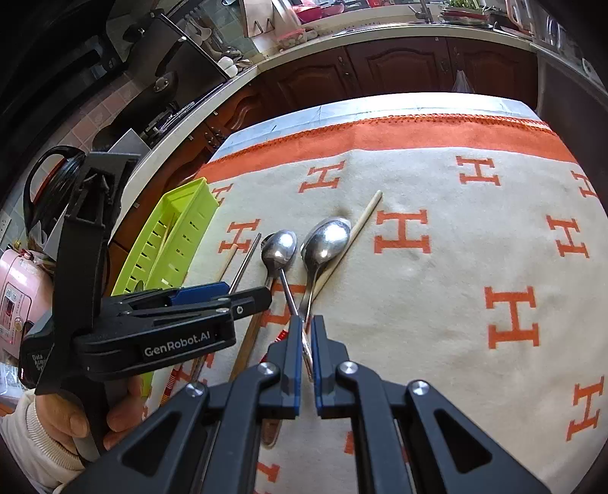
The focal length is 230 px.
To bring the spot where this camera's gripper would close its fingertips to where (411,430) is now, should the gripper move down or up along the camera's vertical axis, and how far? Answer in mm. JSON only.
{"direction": "down", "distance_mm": 17}

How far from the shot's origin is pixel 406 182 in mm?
201

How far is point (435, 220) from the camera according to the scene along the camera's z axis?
0.169 m

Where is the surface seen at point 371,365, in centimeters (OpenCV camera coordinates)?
(4.3, 6.7, 13.7)

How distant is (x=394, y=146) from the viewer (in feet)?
0.770

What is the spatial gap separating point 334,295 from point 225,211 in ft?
0.651

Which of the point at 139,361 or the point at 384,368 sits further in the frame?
the point at 384,368

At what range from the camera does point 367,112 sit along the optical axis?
30.8 cm

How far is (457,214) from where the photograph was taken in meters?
0.163

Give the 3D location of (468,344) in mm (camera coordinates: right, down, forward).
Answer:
(105, 53, 116)

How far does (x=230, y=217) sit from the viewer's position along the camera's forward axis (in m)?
0.281

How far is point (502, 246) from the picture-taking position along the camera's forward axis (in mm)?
133

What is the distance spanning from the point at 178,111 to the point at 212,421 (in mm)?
881

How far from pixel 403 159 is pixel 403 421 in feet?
0.792

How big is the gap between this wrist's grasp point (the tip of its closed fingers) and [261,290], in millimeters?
54

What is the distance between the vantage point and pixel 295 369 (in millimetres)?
81

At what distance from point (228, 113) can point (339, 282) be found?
0.702 metres

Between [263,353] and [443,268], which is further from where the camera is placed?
[263,353]

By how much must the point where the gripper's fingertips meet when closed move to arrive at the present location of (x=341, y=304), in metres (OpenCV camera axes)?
(0.025, -0.005, 0.038)

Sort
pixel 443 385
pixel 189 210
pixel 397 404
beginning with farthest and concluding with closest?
pixel 189 210 → pixel 443 385 → pixel 397 404

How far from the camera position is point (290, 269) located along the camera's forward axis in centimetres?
20.2

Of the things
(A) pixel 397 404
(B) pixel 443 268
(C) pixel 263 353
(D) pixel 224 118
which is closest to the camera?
(A) pixel 397 404

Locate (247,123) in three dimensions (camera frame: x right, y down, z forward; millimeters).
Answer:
(-200, -479, 685)

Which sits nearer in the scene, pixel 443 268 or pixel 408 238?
pixel 443 268

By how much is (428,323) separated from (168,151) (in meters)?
0.582

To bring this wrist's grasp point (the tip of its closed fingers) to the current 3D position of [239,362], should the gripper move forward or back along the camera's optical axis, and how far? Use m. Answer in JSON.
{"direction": "forward", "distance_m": 0.041}
